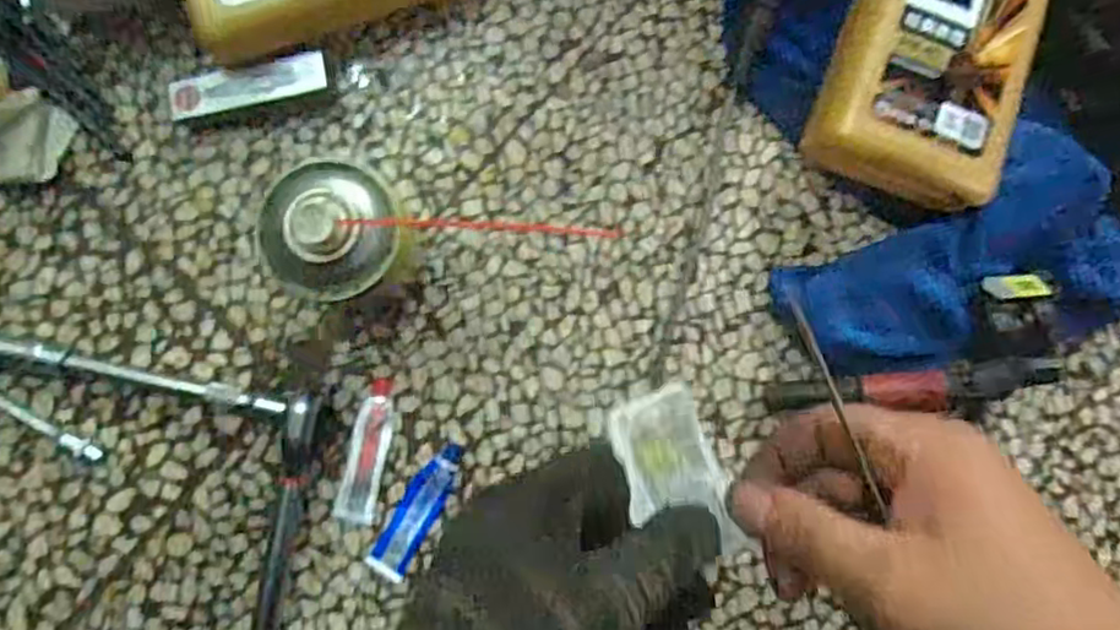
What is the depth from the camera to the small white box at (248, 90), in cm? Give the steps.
Edge pixels: (169, 104), (327, 68)
True span across the line of sight ≈ 10.2 cm
Span in the image = √((327 − 169)² + (104 − 68)²) = 162 px
Focal length ≈ 800 px
Depth = focal length × true span / span in the image = 800 × 10.2 / 162 = 50.4 cm
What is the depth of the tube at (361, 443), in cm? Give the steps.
Edge pixels: (385, 378), (350, 525)
True span across the line of sight ≈ 9.1 cm
Span in the image = √((385 − 350)² + (525 − 378)²) = 151 px
Depth = focal length × true span / span in the image = 800 × 9.1 / 151 = 48.2 cm
